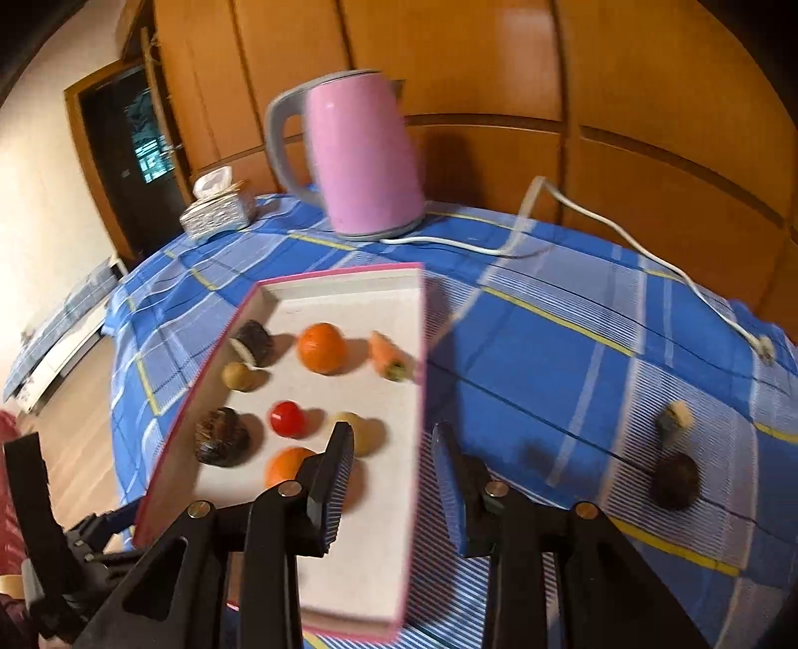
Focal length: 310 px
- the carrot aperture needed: 23 mm.
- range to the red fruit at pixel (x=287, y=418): 196 mm.
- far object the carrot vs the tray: The carrot.
